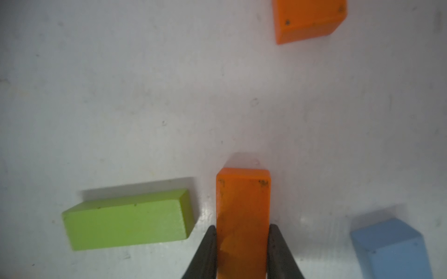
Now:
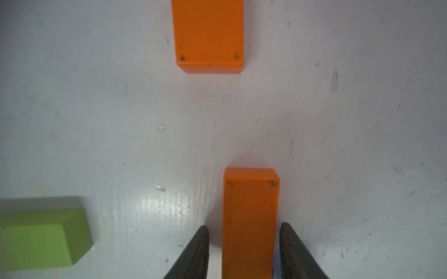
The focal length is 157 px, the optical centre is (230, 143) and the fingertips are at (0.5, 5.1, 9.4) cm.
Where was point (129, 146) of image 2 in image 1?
[225, 124]
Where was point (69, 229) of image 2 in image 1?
[183, 204]
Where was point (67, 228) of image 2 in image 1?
[182, 203]
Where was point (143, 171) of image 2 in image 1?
[238, 147]
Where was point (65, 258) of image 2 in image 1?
[181, 232]
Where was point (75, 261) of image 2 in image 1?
[188, 234]
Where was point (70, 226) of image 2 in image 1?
[183, 202]
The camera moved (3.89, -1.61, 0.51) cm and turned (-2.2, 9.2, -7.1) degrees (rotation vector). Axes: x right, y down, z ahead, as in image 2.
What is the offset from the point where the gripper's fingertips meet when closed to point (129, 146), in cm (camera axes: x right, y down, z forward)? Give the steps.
In image 1: (225, 124)
Lens distortion: small
With the camera's turn undone = (225, 124) rotated by (2.2, -9.2, 7.1) degrees = (202, 115)
Disparity in x = 202 - 129 = 73 px
Pixels from centre = 202 - 230 = -28 px
Depth = (focal length * move right - pixels from centre * move ahead) / disparity = (157 * 3.89 - (-28) * 0.51) / 73 = (610.73 - (-14.28)) / 73 = 625.01 / 73 = 8.6 cm
Right of the camera = (x - centre x) * depth / focal length = (129 - 230) * 8.6 / 157 = -5.5 cm
Down from the camera = (y - centre y) * depth / focal length = (146 - 143) * 8.6 / 157 = 0.2 cm
From the fingertips = (right, down, depth) - fingertips = (-5.5, 0.2, 8.6) - (0.5, 5.1, 9.4) = (-6.0, -4.9, -0.8) cm
Between the fingers? no
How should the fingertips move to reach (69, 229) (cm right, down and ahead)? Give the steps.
In image 1: (183, 204)
Lens distortion: small
With the camera's turn undone = (183, 204) rotated by (2.2, -9.2, 7.1) degrees = (147, 193)
Disparity in x = 147 - 69 = 78 px
Pixels from centre = 147 - 230 = -83 px
Depth = (focal length * move right - pixels from centre * move ahead) / disparity = (157 * 3.89 - (-83) * 0.51) / 78 = (610.73 - (-42.33)) / 78 = 653.06 / 78 = 8.4 cm
Right of the camera: about -8.6 cm
Down from the camera: about 4.3 cm
From the fingertips = (right, down, depth) - fingertips = (-8.6, 4.3, 8.4) - (0.5, 5.1, 9.4) = (-9.1, -0.8, -1.0) cm
Between the fingers? no
